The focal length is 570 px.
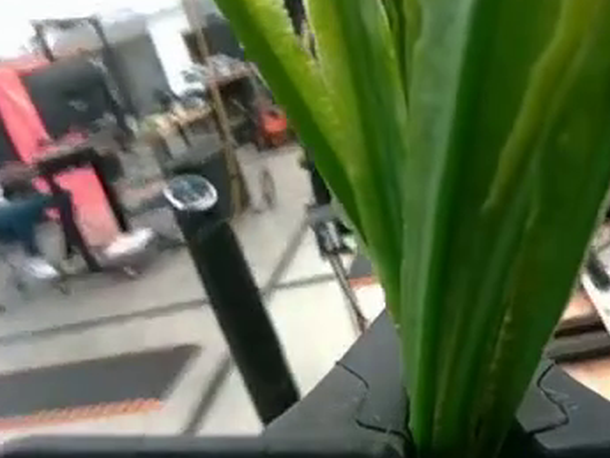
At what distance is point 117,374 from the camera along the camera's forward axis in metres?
2.886

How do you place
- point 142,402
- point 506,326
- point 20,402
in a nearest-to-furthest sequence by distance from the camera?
1. point 506,326
2. point 142,402
3. point 20,402

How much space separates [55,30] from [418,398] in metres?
5.047

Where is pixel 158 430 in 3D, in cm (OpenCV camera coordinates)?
(-56.8, 79.3, 235.5)

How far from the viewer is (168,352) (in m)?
2.931

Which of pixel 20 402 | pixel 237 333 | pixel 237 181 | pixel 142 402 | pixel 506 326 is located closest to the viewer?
pixel 506 326

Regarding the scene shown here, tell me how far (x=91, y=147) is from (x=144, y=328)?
1315 mm

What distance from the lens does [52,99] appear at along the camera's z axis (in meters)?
3.727

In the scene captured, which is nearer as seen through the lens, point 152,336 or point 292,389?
point 292,389

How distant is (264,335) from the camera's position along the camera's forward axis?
1.604 meters

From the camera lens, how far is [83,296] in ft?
13.220

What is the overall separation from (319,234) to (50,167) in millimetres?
3280

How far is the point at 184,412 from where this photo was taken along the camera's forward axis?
7.863 ft

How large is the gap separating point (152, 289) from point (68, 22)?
2.215 m

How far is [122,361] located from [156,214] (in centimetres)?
171.9

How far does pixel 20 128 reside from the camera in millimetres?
4001

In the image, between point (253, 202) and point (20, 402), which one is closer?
point (20, 402)

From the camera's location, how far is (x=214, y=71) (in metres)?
4.808

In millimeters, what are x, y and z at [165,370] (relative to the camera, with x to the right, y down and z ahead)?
(-638, 657, 2776)

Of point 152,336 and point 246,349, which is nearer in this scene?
point 246,349

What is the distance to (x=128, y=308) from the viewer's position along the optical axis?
3594mm

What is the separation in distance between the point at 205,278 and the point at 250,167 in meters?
3.554

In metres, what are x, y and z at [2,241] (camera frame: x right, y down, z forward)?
(-2.086, 0.083, 4.267)
